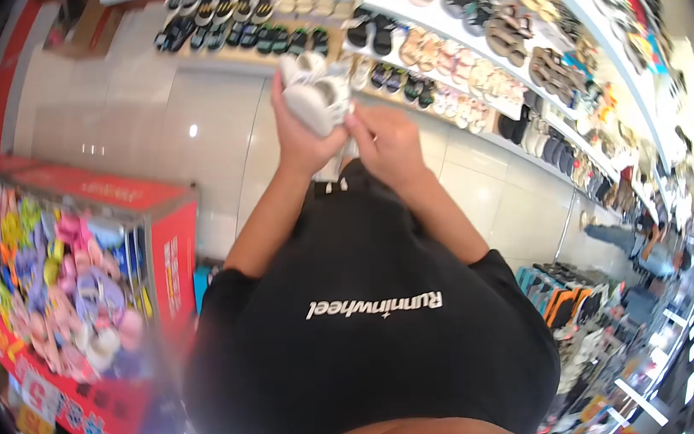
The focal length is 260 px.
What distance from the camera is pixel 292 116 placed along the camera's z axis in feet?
1.056

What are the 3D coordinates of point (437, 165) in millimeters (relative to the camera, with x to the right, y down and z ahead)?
(611, -350, 1672)

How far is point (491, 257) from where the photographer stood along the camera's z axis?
1.292 feet

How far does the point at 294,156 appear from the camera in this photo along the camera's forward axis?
35.6 cm

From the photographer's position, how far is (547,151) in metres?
1.369

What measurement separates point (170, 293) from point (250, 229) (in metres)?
0.953

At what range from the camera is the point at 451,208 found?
363 millimetres

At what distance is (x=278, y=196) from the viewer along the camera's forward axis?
37.3cm

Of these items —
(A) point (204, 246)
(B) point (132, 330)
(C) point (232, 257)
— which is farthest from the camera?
(A) point (204, 246)

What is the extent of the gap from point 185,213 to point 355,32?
112.8 cm

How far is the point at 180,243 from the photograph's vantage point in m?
1.063

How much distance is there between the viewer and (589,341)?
1.387 meters

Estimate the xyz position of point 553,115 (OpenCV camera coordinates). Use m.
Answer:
(1.077, -0.529, 0.974)

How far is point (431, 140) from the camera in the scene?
155.9 cm

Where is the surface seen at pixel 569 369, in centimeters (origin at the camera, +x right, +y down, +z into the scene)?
(199.1, 140.1, 139.7)

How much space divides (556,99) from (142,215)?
1597 mm

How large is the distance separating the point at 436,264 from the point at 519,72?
838 mm

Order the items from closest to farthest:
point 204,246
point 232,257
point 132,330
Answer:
point 232,257 → point 132,330 → point 204,246

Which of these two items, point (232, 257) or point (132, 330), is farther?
point (132, 330)

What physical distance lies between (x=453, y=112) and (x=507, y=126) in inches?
13.62

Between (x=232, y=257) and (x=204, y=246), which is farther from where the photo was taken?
(x=204, y=246)

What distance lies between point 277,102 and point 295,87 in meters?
0.039
